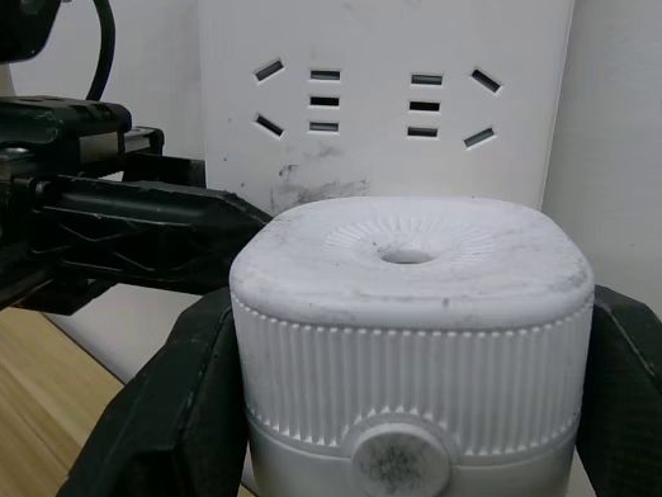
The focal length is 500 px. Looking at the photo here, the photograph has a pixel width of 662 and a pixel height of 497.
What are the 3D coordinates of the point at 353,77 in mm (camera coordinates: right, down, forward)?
(5, -37, 109)

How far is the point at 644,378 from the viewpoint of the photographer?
6.2 centimetres

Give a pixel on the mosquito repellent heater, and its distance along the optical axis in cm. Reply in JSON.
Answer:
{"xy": [410, 317], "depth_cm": 6.1}

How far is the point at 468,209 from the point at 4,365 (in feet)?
1.512

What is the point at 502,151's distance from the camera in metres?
0.108

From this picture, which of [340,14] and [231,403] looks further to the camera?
[340,14]

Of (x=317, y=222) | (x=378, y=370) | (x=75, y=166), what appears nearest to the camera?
(x=378, y=370)

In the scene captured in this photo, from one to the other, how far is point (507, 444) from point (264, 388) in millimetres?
34

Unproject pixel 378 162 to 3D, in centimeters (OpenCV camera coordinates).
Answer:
(1.1, -2.0, 11.4)

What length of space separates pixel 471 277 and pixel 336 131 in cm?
5.9

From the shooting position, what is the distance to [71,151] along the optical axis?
12.7 centimetres

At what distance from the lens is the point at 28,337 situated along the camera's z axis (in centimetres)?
45.9

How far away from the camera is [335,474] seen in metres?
0.068

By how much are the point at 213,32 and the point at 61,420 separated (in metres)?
0.363

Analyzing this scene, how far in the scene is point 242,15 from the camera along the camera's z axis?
0.109m

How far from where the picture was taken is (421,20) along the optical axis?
0.102m

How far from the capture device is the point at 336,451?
0.222ft

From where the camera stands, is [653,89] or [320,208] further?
[653,89]
